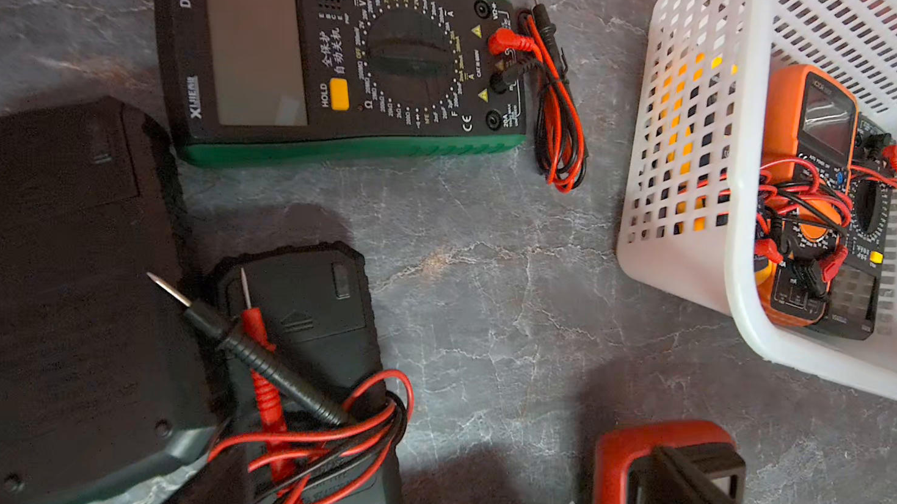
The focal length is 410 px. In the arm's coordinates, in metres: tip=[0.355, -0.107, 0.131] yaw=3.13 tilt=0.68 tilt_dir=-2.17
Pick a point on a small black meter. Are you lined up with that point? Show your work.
Small black meter: at (306, 305)
Spot straight below the gripper: (363, 384)
Offset right in the image ≈ -0.022 m
Offset up in the image ≈ 0.030 m
Image right, in the arm's axes = (cos(yaw), sin(yaw)) = (cos(3.13), sin(3.13)) = (-1.000, 0.012)
Image up, in the arm's axes = (-sin(yaw), cos(yaw)) = (-0.012, -1.000)
Move = offset right * image right + offset up * image up = -0.022 * (-1.000, 0.012) + 0.030 * (-0.012, -1.000) = (0.022, -0.030) m
Target = tip + move = (0.355, -0.107) + (0.022, -0.030) = (0.377, -0.137) m
Length of the move = sqrt(0.022^2 + (-0.030)^2) = 0.037 m
Lined up (within 0.02 m)? 0.037 >= 0.02, so no
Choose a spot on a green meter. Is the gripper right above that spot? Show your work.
Green meter: at (336, 58)
Spot straight below the gripper: (363, 384)
Offset right in the image ≈ -0.013 m
Offset up in the image ≈ 0.131 m
Image right, in the arm's axes = (cos(yaw), sin(yaw)) = (cos(3.13), sin(3.13)) = (-1.000, 0.012)
Image up, in the arm's axes = (-sin(yaw), cos(yaw)) = (-0.012, -1.000)
Move = offset right * image right + offset up * image up = -0.013 * (-1.000, 0.012) + 0.131 * (-0.012, -1.000) = (0.011, -0.131) m
Target = tip + move = (0.355, -0.107) + (0.011, -0.131) = (0.366, -0.238) m
Length of the move = sqrt(0.011^2 + (-0.131)^2) = 0.131 m
Lined up (within 0.02 m)? 0.131 >= 0.02, so no
